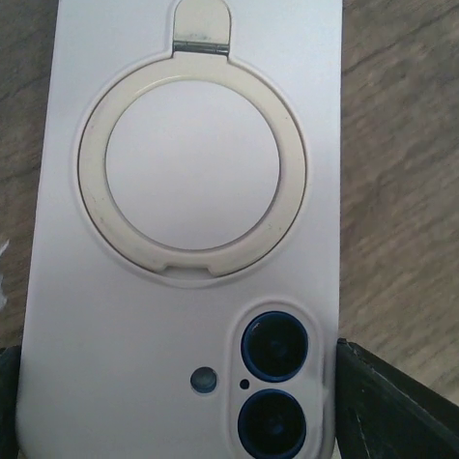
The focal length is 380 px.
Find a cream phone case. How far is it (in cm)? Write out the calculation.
Location: (180, 237)
Edge pixels: (36, 225), (338, 228)
Size in the image = √((338 − 36)² + (228 − 225)²) = 302 px
Physical size ≈ 7.4 cm
Distance from the camera = focal length × physical size / size in the image = 380 × 7.4 / 302 = 9.3 cm
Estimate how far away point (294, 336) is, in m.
0.09
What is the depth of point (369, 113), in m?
0.11
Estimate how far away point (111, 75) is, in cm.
9.5
